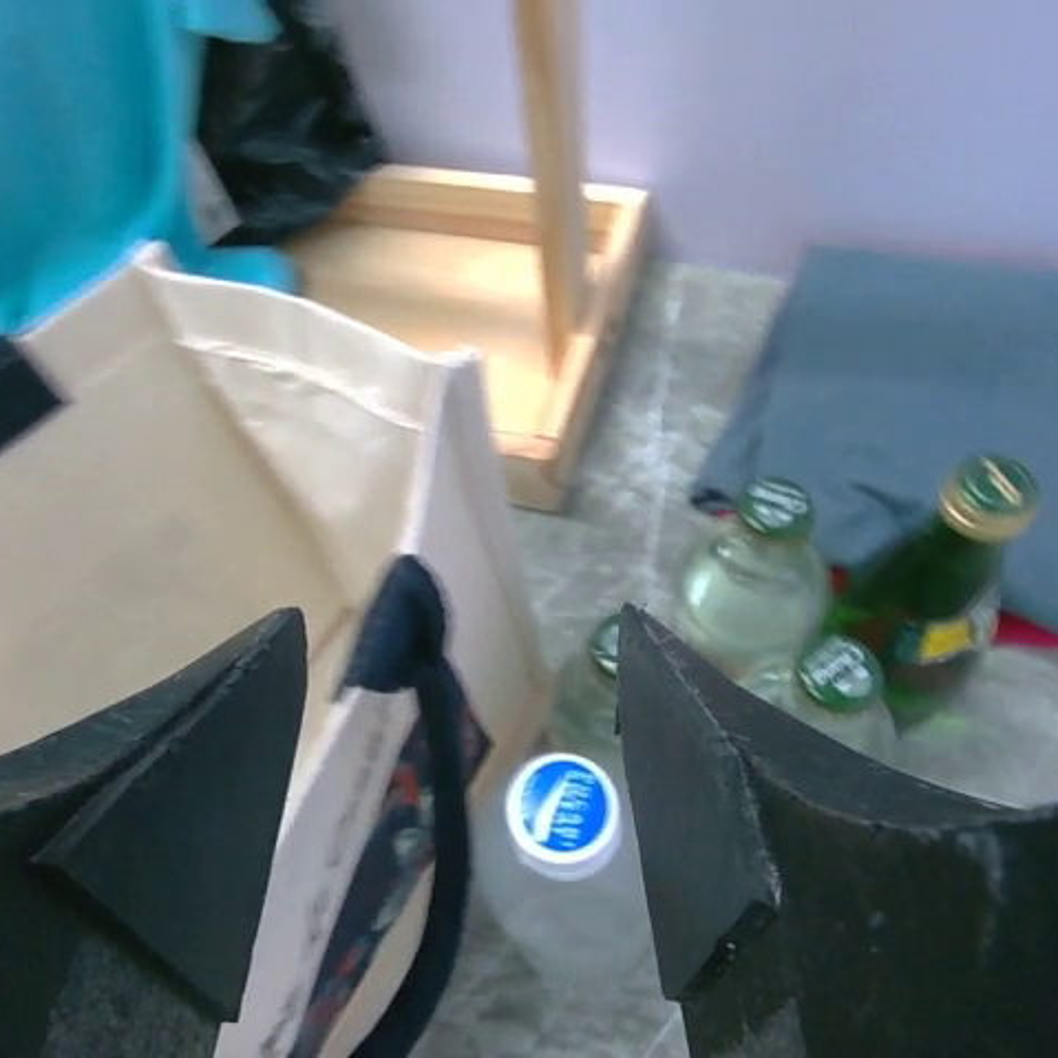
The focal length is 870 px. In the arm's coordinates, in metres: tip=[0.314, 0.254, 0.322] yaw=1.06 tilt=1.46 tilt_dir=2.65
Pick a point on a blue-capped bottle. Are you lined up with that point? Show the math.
Blue-capped bottle: pixel (564, 809)
Where the gripper would land if lowered vertically: (525, 800)
Error right in the image ≈ 0.010 m
Error up in the image ≈ -0.002 m
Image right, in the arm's axes = (cos(yaw), sin(yaw)) = (cos(1.06), sin(1.06)) = (0.489, 0.872)
Image up, in the arm's axes = (-sin(yaw), cos(yaw)) = (-0.872, 0.489)
Move = error right × image right + error up × image up = 0.010 × (0.489, 0.872) + (-0.002) × (-0.872, 0.489) = (0.007, 0.008) m
Goal = tip + move = (0.314, 0.254) + (0.007, 0.008) = (0.321, 0.262) m
Distance to move = √(0.007² + 0.008²) = 0.011 m
Lined up (within 0.02 m)? 0.011 < 0.02, so yes
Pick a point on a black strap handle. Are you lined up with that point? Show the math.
Black strap handle: pixel (434, 749)
Where the gripper would land if lowered vertically: (525, 800)
Error right in the image ≈ -0.027 m
Error up in the image ≈ 0.017 m
Image right, in the arm's axes = (cos(yaw), sin(yaw)) = (cos(1.06), sin(1.06)) = (0.489, 0.872)
Image up, in the arm's axes = (-sin(yaw), cos(yaw)) = (-0.872, 0.489)
Move = error right × image right + error up × image up = -0.027 × (0.489, 0.872) + 0.017 × (-0.872, 0.489) = (-0.028, -0.015) m
Goal = tip + move = (0.314, 0.254) + (-0.028, -0.015) = (0.286, 0.239) m
Distance to move = √((-0.028)² + (-0.015)²) = 0.032 m
Lined up (within 0.02 m)? 0.032 ≥ 0.02, so no
